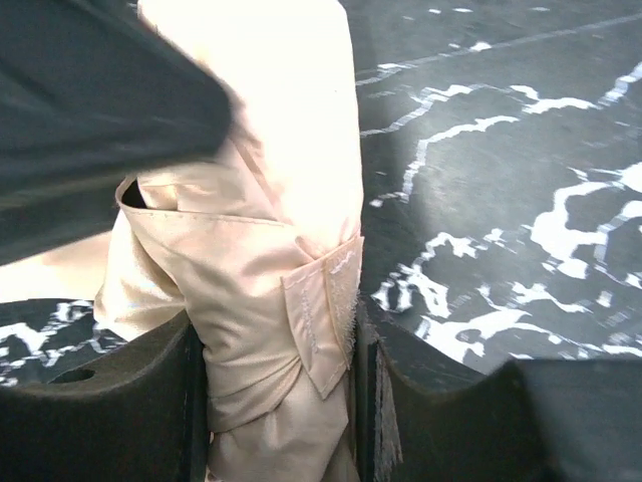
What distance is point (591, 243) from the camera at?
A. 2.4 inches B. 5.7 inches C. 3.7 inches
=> B. 5.7 inches
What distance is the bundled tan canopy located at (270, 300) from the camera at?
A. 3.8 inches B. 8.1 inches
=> A. 3.8 inches
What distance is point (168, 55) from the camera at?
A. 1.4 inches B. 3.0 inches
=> B. 3.0 inches
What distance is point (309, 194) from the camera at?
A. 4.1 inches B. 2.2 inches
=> A. 4.1 inches
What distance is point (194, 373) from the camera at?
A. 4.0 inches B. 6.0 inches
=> A. 4.0 inches
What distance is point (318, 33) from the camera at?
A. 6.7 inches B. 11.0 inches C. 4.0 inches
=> C. 4.0 inches
